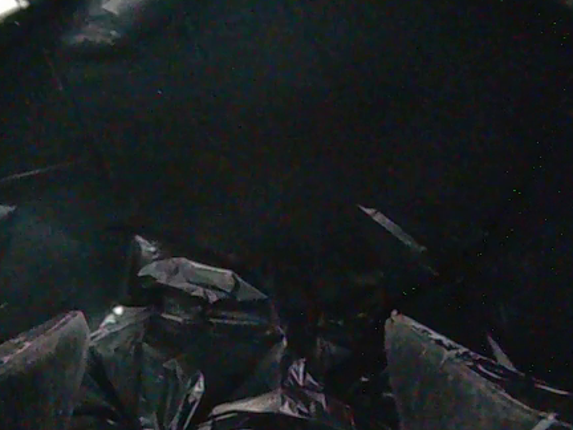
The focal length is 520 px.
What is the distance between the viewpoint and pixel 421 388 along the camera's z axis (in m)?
0.120

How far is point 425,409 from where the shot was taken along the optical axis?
0.117m

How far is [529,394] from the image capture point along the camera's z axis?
0.090 m

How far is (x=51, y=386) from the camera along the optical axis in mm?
114

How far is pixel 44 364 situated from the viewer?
110 mm

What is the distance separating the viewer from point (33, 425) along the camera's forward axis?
0.338ft

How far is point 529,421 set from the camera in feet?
0.255

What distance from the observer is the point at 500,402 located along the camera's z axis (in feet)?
0.284
